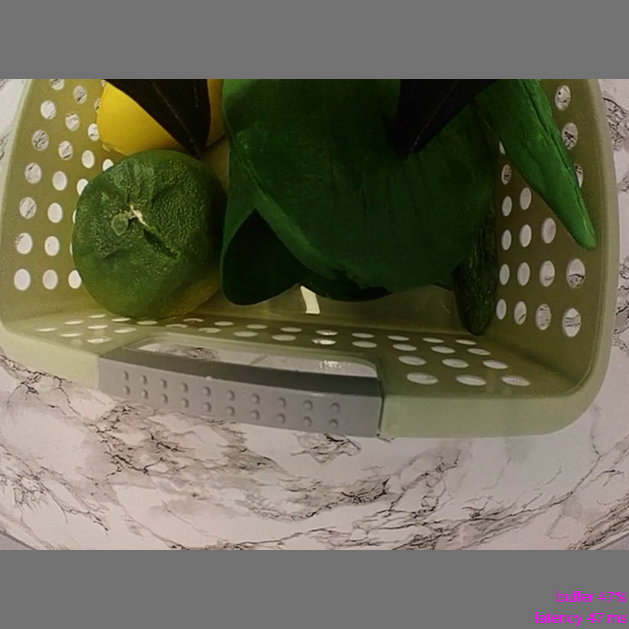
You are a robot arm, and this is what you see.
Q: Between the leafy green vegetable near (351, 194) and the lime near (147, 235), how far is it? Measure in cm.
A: 7.3
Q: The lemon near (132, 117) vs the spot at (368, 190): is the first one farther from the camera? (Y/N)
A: Y.
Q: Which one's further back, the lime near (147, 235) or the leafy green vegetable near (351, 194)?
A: lime
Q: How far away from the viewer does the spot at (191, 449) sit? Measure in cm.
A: 17.1
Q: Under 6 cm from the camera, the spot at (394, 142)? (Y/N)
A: N.
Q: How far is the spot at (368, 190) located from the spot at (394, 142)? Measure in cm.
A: 1.8
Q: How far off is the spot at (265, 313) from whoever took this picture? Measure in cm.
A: 15.6
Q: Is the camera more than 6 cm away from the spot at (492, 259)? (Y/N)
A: Y.
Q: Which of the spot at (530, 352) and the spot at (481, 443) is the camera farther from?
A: spot at (481, 443)
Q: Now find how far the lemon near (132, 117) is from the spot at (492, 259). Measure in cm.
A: 16.3
